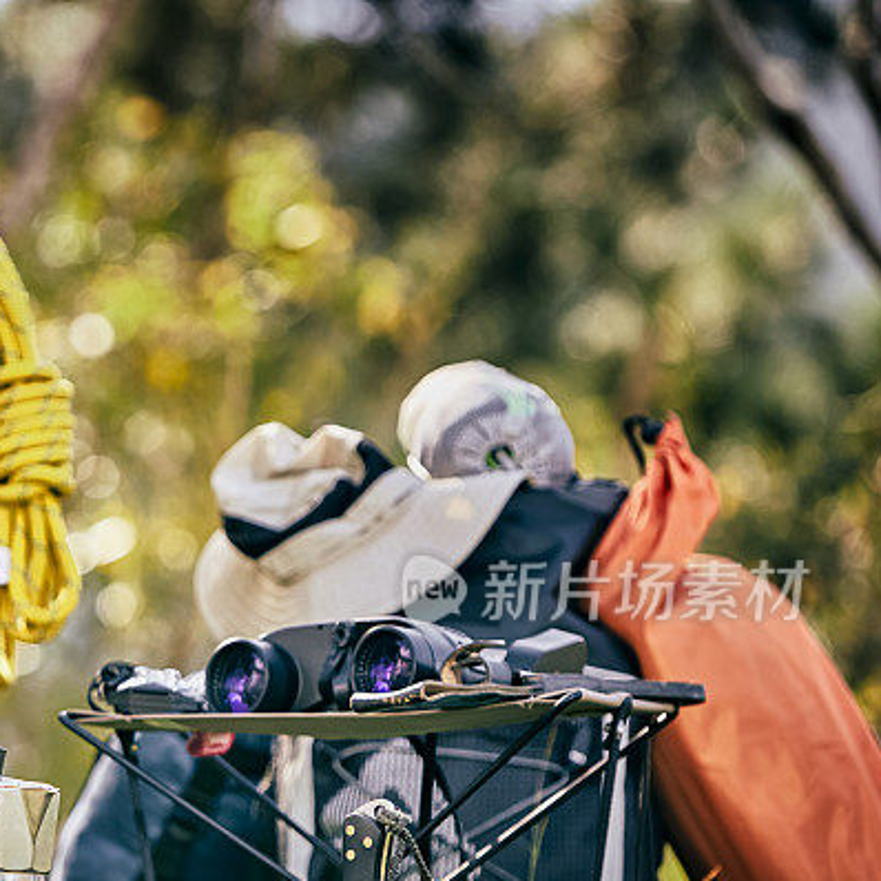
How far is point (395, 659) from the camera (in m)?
5.522
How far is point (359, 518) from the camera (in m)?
5.964
